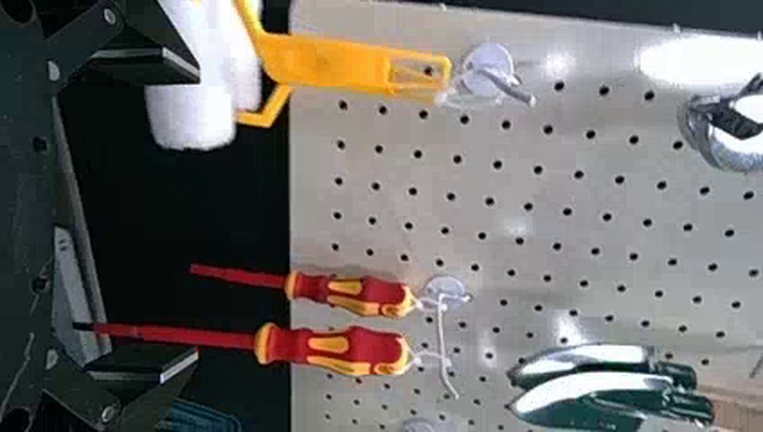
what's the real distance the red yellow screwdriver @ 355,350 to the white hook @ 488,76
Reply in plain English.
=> Straight line: 184 mm.
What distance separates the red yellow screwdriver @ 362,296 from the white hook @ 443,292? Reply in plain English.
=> approx 71 mm
